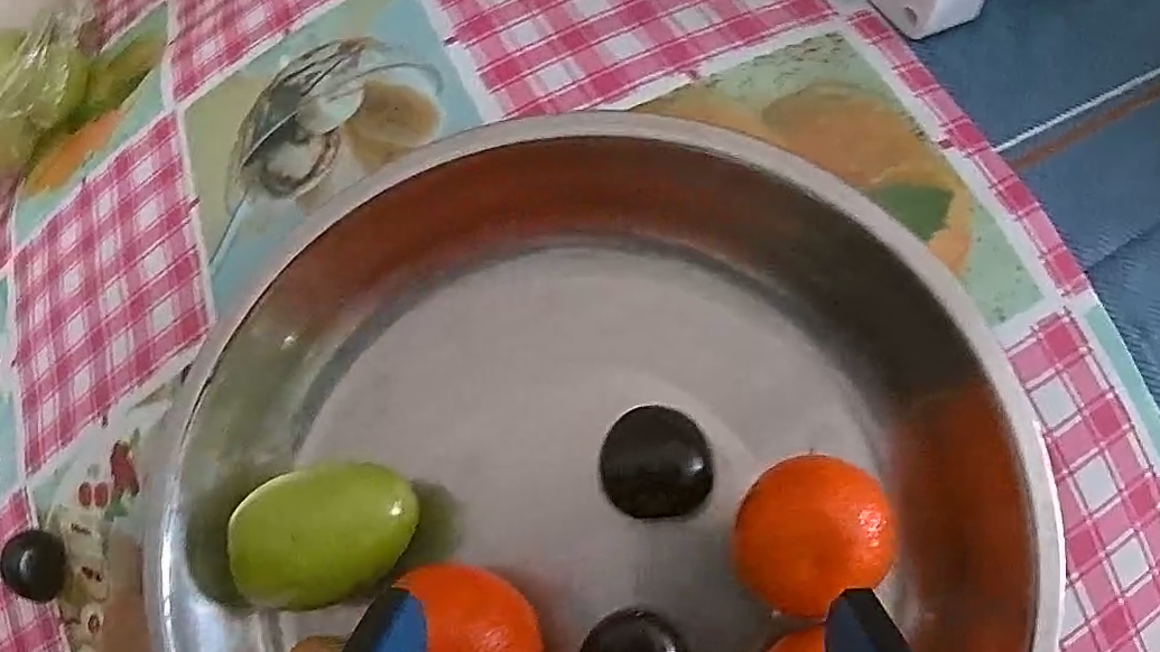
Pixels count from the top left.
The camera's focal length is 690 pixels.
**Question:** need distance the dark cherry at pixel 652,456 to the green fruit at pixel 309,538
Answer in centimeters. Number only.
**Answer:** 8.5

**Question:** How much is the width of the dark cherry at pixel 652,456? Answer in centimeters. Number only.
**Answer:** 2.6

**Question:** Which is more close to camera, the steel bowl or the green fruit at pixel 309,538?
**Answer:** green fruit

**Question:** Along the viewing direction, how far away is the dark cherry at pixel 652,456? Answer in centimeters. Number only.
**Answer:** 15.6

